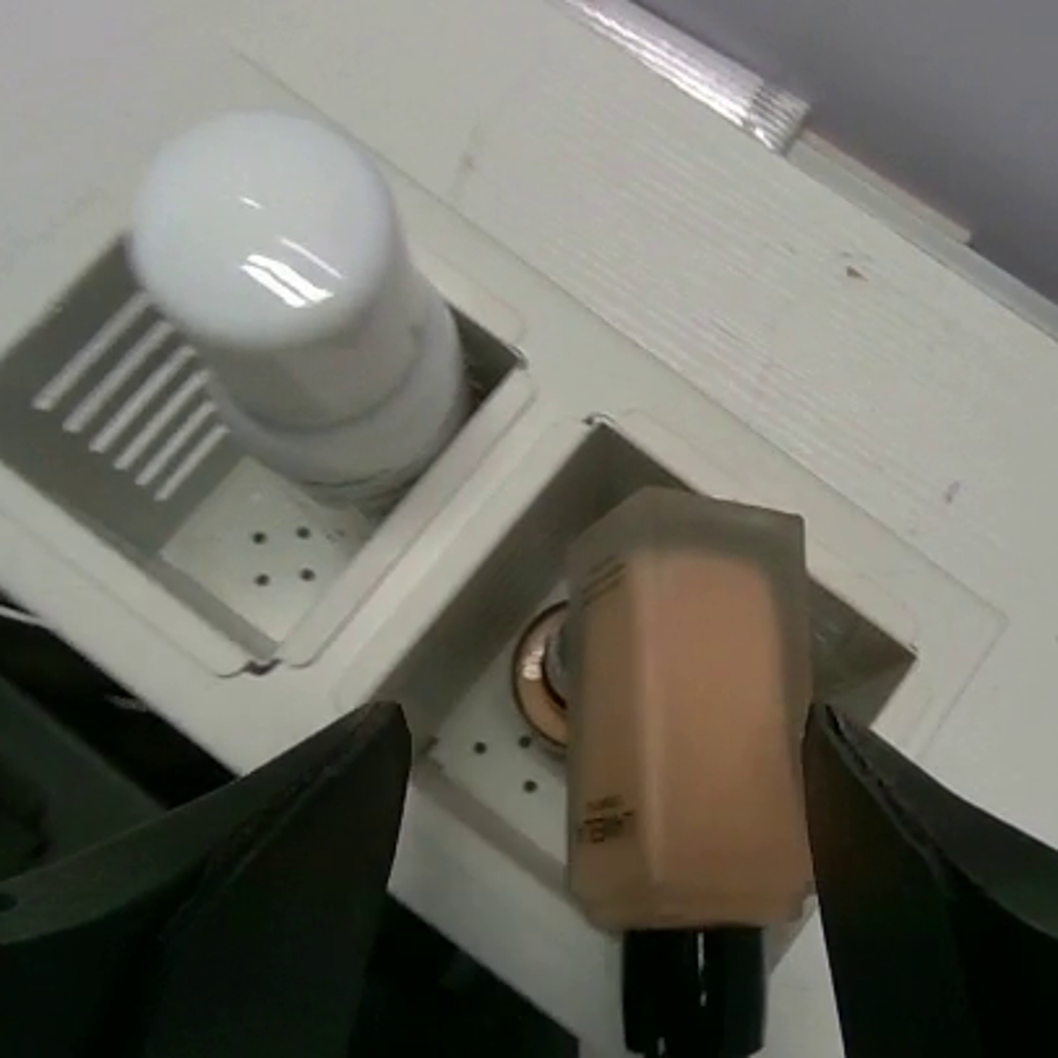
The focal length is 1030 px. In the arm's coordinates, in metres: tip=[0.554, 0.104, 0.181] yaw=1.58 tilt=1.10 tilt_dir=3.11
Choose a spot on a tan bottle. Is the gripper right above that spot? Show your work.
Tan bottle: at (686, 730)
Going straight down, the gripper lands at: (599, 738)
Gap right in the picture ≈ 0.013 m
Gap up in the picture ≈ 0.001 m
Picture right, in the arm's axes = (cos(yaw), sin(yaw)) = (cos(1.58), sin(1.58)) = (-0.009, 1.000)
Picture up, in the arm's axes = (-sin(yaw), cos(yaw)) = (-1.000, -0.009)
Move = gap right × picture right + gap up × picture up = 0.013 × (-0.009, 1.000) + 0.001 × (-1.000, -0.009) = (-0.001, 0.013) m
New position = tip + move = (0.554, 0.104) + (-0.001, 0.013) = (0.553, 0.117) m
Length of the move = √((-0.001)² + 0.013²) = 0.013 m
Lined up (within 0.02 m)? 0.013 < 0.02, so yes
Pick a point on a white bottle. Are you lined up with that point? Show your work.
White bottle: at (311, 287)
Going straight down, the gripper lands at: (599, 738)
Gap right in the picture ≈ -0.040 m
Gap up in the picture ≈ 0.055 m
Picture right, in the arm's axes = (cos(yaw), sin(yaw)) = (cos(1.58), sin(1.58)) = (-0.009, 1.000)
Picture up, in the arm's axes = (-sin(yaw), cos(yaw)) = (-1.000, -0.009)
Move = gap right × picture right + gap up × picture up = -0.040 × (-0.009, 1.000) + 0.055 × (-1.000, -0.009) = (-0.055, -0.040) m
New position = tip + move = (0.554, 0.104) + (-0.055, -0.040) = (0.499, 0.064) m
Length of the move = √((-0.055)² + (-0.040)²) = 0.068 m
Lined up (within 0.02 m)? 0.068 ≥ 0.02, so no
